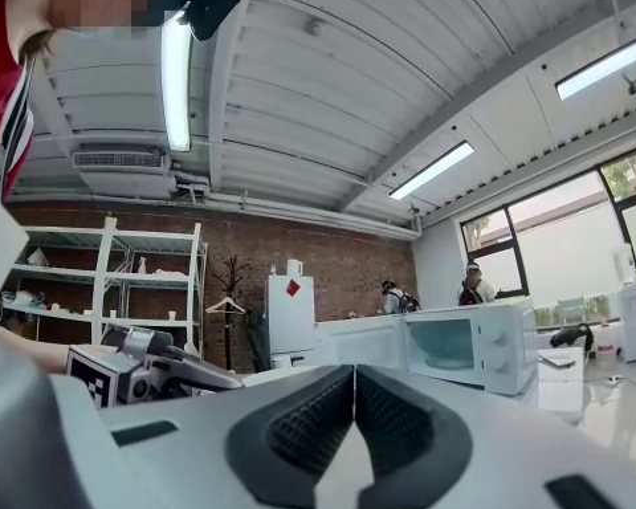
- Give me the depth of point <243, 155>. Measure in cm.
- 226.9 centimetres
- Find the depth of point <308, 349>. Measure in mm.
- 2023 millimetres
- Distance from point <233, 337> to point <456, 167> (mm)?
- 3704 millimetres
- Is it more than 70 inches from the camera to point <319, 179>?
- yes
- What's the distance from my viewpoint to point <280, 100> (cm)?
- 159.7 centimetres
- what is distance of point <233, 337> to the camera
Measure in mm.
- 2356 millimetres
